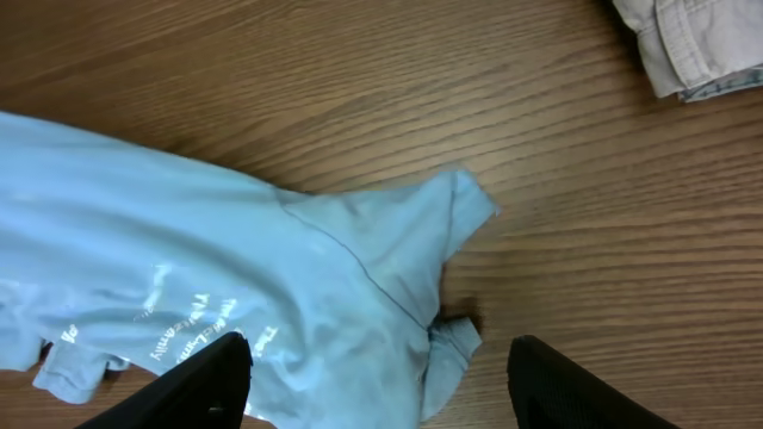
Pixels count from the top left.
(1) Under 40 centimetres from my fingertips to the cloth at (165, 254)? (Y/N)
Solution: Y
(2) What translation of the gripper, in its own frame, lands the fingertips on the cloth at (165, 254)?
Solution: left: 15.3 centimetres, then down: 7.0 centimetres, then forward: 16.4 centimetres
